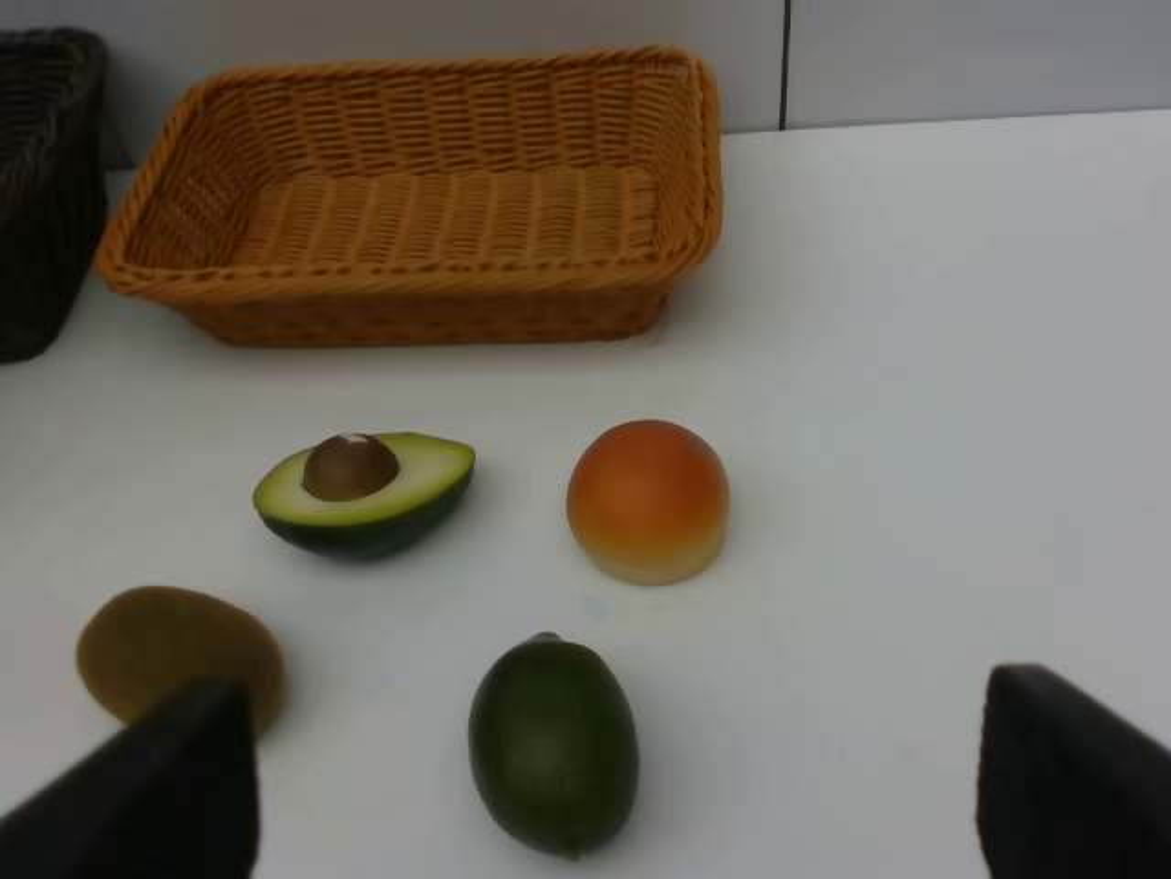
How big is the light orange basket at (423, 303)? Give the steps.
True size ≈ 29.9 cm
Edges: (111, 220), (721, 188)
Apparent size = sqrt((721 - 111)^2 + (220 - 188)^2) = 611 px
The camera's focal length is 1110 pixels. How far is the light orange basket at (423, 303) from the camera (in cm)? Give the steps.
Distance = focal length * true size / apparent size = 1110 * 29.9 / 611 = 54.3 cm
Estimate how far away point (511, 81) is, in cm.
63.3
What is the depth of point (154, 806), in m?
0.096
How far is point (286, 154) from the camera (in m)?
0.672
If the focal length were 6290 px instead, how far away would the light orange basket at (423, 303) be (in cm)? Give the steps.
Distance = focal length * true size / apparent size = 6290 * 29.9 / 611 = 307.8 cm
